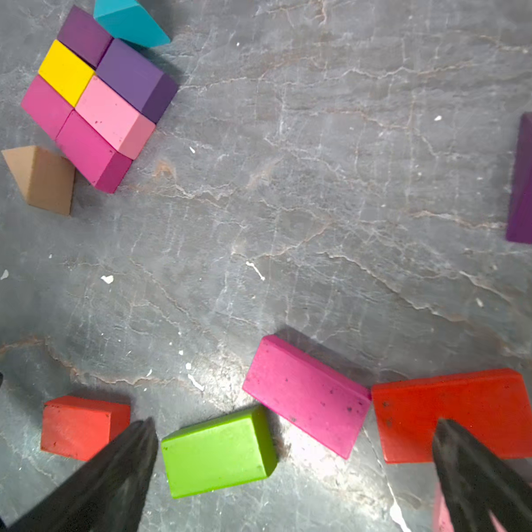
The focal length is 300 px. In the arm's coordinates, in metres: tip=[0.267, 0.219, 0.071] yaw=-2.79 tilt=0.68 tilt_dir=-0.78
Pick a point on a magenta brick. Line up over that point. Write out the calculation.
Magenta brick: pixel (302, 389)
Going straight down, the gripper lands at: (329, 395)
Offset right in the image ≈ -0.013 m
Offset up in the image ≈ 0.002 m
Image right, in the arm's axes = (cos(yaw), sin(yaw)) = (cos(-2.79), sin(-2.79)) = (-0.939, -0.344)
Image up, in the arm's axes = (-sin(yaw), cos(yaw)) = (0.344, -0.939)
Move = offset right × image right + offset up × image up = -0.013 × (-0.939, -0.344) + 0.002 × (0.344, -0.939) = (0.013, 0.003) m
New position = tip + move = (0.267, 0.219) + (0.013, 0.003) = (0.280, 0.222) m
Length of the move = √(0.013² + 0.003²) = 0.013 m
Lined up to begin with (within 0.02 m)? 0.013 < 0.02, so yes
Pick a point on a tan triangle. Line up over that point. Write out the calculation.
Tan triangle: pixel (18, 158)
Going straight down, the gripper lands at: (329, 395)
Offset right in the image ≈ -0.223 m
Offset up in the image ≈ 0.137 m
Image right, in the arm's axes = (cos(yaw), sin(yaw)) = (cos(-2.79), sin(-2.79)) = (-0.939, -0.344)
Image up, in the arm's axes = (-sin(yaw), cos(yaw)) = (0.344, -0.939)
Move = offset right × image right + offset up × image up = -0.223 × (-0.939, -0.344) + 0.137 × (0.344, -0.939) = (0.257, -0.052) m
New position = tip + move = (0.267, 0.219) + (0.257, -0.052) = (0.524, 0.167) m
Length of the move = √(0.257² + (-0.052)²) = 0.262 m
Lined up to begin with (within 0.02 m)? 0.262 ≥ 0.02, so no
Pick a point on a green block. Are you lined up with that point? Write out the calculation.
Green block: pixel (219, 453)
Going straight down, the gripper lands at: (329, 395)
Offset right in the image ≈ -0.059 m
Offset up in the image ≈ -0.032 m
Image right, in the arm's axes = (cos(yaw), sin(yaw)) = (cos(-2.79), sin(-2.79)) = (-0.939, -0.344)
Image up, in the arm's axes = (-sin(yaw), cos(yaw)) = (0.344, -0.939)
Move = offset right × image right + offset up × image up = -0.059 × (-0.939, -0.344) + (-0.032) × (0.344, -0.939) = (0.044, 0.050) m
New position = tip + move = (0.267, 0.219) + (0.044, 0.050) = (0.311, 0.269) m
Length of the move = √(0.044² + 0.050²) = 0.067 m
Lined up (within 0.02 m)? 0.067 ≥ 0.02, so no
